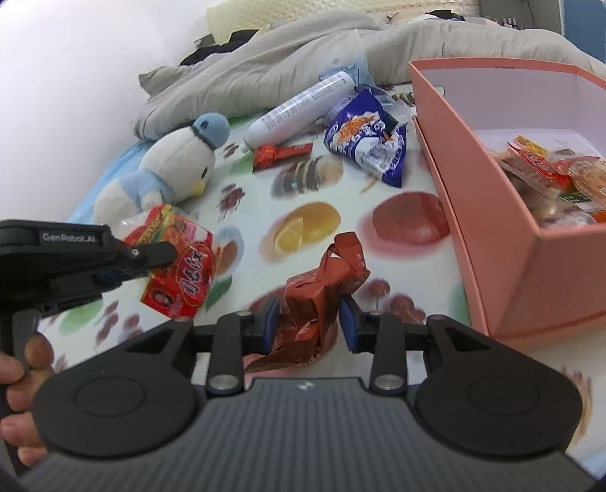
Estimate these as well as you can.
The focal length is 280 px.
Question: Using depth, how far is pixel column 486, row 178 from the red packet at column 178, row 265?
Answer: 21.4 centimeters

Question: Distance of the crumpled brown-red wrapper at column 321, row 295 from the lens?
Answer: 12.9 centimeters

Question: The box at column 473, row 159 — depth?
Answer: 14.1 centimeters

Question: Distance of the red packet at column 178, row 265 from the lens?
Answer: 20.0 centimeters

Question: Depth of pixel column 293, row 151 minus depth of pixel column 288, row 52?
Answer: -19.9 centimeters

